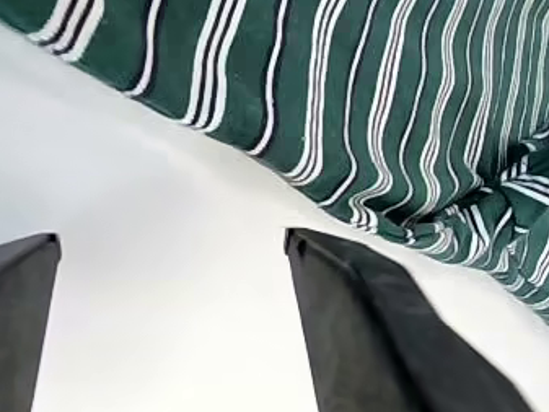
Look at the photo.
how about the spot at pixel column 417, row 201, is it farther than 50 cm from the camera No.
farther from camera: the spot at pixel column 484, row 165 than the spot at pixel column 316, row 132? Yes.
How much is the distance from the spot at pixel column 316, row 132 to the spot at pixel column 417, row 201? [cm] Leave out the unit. 8.0
